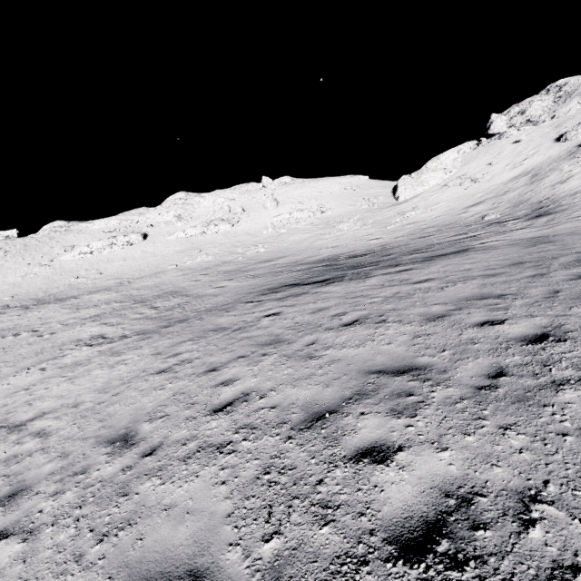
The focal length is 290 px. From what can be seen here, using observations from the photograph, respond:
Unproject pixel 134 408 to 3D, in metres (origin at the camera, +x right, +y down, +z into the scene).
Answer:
(-3.84, 2.92, 7.16)

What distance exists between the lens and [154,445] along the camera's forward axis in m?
5.38

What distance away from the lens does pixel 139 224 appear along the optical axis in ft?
193

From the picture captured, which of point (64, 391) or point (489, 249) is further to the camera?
point (489, 249)

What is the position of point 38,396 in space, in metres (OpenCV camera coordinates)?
(-8.94, 3.75, 10.31)

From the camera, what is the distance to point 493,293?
25.5ft

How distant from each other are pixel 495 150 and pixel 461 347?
50.7 metres

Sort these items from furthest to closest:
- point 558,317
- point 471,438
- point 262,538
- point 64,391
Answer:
1. point 64,391
2. point 558,317
3. point 471,438
4. point 262,538

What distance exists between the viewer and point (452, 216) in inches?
1260

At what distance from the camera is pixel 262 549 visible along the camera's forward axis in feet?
9.69

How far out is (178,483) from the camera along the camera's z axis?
13.9 feet

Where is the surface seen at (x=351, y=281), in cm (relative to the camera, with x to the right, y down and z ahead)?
(293, -41, 1390)

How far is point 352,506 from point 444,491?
0.93m

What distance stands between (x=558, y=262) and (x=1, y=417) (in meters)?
18.7

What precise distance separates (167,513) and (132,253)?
49.7m

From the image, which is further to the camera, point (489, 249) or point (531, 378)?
point (489, 249)

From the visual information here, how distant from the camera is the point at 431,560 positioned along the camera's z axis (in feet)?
7.89

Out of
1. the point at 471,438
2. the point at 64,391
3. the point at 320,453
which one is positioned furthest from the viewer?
the point at 64,391

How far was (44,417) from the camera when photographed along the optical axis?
8.55 m

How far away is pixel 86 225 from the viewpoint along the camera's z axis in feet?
198

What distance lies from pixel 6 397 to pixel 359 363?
13.7 m

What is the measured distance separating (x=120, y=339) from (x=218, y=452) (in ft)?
41.0

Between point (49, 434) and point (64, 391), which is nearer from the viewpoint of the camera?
point (49, 434)
